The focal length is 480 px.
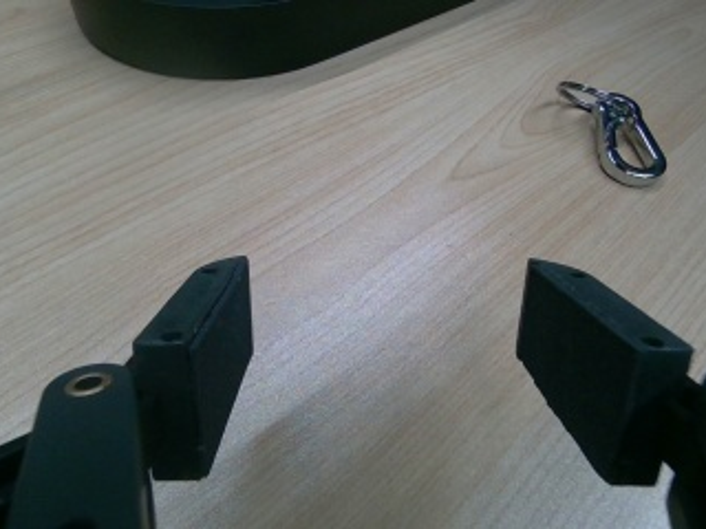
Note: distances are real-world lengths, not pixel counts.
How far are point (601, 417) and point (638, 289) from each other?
95mm

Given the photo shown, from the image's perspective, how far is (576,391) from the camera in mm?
80

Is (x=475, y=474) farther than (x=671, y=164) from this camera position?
No

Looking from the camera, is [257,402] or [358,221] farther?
[358,221]

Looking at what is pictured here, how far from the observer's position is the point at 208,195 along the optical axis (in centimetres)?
16.4

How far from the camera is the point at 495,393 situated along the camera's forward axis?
0.127m

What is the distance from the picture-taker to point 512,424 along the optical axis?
12.2cm

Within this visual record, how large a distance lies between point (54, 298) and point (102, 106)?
0.310 feet

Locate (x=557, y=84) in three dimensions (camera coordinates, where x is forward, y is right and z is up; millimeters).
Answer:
(207, 87, 77)

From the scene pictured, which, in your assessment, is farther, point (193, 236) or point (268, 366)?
point (193, 236)

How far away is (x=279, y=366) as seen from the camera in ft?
0.417

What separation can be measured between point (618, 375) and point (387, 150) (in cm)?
13.3

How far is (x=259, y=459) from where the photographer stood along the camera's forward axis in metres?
0.112

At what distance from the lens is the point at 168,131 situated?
0.184 metres

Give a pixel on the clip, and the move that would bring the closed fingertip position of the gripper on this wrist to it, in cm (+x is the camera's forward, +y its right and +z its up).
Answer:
(621, 135), offset (8.7, 10.3, 6.0)

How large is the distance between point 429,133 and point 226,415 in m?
0.149

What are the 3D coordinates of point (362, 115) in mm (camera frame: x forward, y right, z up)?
(199, 4, 62)

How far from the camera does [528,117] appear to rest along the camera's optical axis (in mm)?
206
